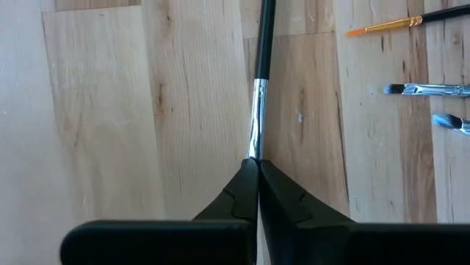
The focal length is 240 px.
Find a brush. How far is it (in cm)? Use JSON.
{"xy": [446, 121], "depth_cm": 10.9}
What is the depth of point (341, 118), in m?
0.107
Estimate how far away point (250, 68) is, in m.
0.102
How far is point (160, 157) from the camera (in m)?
0.102
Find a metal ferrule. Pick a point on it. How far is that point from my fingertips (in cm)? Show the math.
Where the fingertips would meet: pixel (258, 176), depth ≈ 11.0 cm
Metal ferrule: pixel (258, 107), depth ≈ 10.2 cm
Ahead = object depth - fingertip depth = 10.2 - 11.0 = -0.8 cm
Right of the fingertips ≈ -0.1 cm
Down from the fingertips ≈ -3.1 cm
Distance = √(ahead² + right² + down²) = √((-0.8)² + (-0.1)² + (-3.1)²) = 3.2 cm
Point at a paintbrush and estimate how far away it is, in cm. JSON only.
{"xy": [407, 22], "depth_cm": 10.4}
